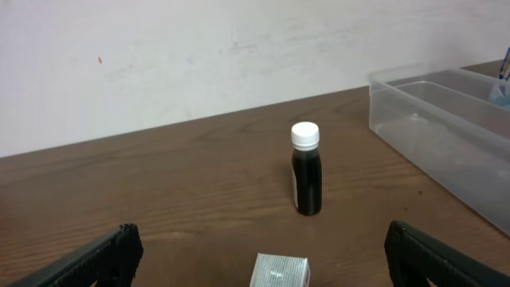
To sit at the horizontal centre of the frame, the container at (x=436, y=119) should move left.
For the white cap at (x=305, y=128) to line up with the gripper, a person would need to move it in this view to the left.
